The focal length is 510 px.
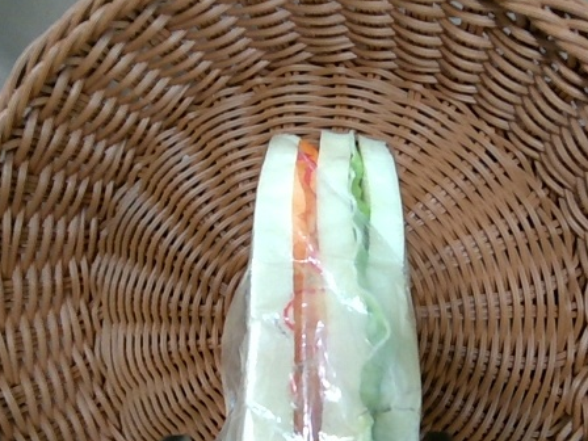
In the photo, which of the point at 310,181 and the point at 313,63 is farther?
the point at 313,63

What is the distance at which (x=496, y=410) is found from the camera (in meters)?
0.204

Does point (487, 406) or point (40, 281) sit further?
point (40, 281)

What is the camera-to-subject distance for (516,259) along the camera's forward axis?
0.666ft

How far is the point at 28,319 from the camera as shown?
0.758ft

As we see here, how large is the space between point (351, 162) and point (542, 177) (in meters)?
0.080

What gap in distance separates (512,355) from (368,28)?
0.144m

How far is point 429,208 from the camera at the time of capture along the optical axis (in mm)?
210

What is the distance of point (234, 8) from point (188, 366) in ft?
0.504

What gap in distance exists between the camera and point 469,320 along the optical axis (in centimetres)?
20.7

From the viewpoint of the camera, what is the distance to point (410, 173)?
0.700ft

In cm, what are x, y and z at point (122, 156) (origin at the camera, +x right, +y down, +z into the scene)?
(-7.7, -2.8, 24.1)

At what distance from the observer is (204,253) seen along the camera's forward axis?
234mm

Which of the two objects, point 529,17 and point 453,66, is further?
point 453,66

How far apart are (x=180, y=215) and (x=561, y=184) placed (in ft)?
0.531

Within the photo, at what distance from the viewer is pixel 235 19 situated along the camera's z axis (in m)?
0.205

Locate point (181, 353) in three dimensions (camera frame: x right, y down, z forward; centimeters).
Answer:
(-5.2, 6.2, 23.7)

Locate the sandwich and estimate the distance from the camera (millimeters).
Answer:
(323,374), 135 millimeters
